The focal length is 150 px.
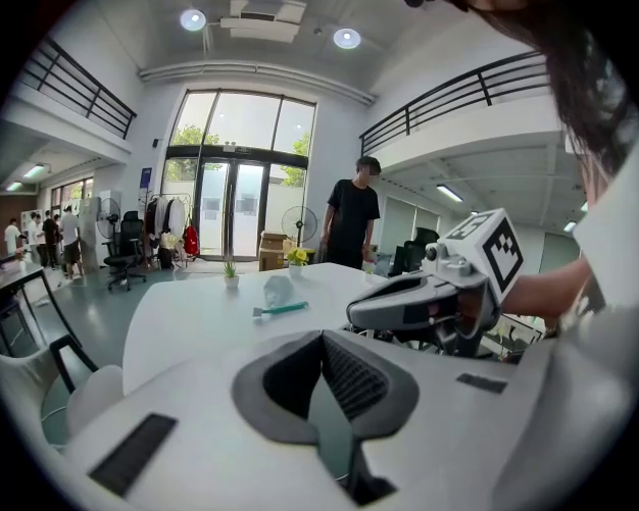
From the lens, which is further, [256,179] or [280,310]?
[256,179]

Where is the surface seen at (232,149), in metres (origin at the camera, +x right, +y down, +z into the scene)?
(-1.969, -2.404, 2.784)

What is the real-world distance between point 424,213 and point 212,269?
635.5 cm

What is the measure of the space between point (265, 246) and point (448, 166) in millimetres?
4041

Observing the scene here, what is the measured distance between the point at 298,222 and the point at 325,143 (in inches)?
82.41

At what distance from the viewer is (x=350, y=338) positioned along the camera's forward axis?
9.3cm

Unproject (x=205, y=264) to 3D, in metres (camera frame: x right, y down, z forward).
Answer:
(-2.492, 0.202, 2.914)

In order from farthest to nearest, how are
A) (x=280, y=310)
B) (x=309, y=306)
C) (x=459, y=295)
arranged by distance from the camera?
(x=309, y=306) → (x=280, y=310) → (x=459, y=295)

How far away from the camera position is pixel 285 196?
352.7cm

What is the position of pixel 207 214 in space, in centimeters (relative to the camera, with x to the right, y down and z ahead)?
(-254.6, -93.3, 299.0)

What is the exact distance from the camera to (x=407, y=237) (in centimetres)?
471.7

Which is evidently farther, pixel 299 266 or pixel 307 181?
pixel 307 181

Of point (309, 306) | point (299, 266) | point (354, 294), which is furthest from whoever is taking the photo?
point (299, 266)

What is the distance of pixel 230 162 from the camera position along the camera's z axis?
2.891 metres

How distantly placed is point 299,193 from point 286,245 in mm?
1392

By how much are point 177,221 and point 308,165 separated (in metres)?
3.121

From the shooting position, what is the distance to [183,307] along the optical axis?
0.388 meters

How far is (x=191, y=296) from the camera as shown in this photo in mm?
462

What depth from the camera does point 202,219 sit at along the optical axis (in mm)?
2970

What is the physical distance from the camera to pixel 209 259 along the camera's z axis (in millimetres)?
3168

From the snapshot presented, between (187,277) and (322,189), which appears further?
(322,189)

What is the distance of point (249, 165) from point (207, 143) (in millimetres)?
1165

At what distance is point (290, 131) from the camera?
314.5 centimetres
